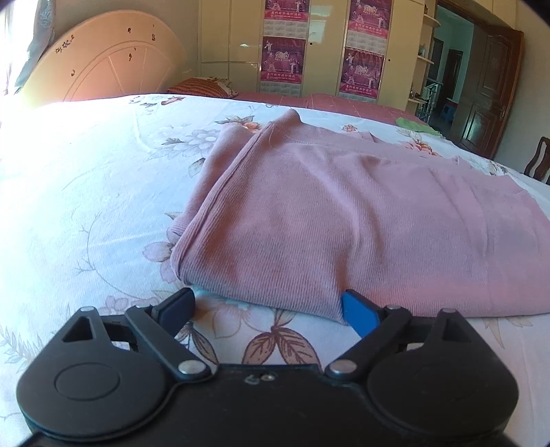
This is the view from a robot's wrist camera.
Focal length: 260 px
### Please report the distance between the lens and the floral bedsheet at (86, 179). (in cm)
Roughly 23 centimeters.

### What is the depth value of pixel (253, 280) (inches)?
Roughly 6 inches.

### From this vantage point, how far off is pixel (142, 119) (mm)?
Roughly 348 millimeters.

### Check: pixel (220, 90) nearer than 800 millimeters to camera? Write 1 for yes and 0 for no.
0

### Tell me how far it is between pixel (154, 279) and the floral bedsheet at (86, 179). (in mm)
Roughly 173 millimeters.

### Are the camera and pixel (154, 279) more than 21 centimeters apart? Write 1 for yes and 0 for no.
0

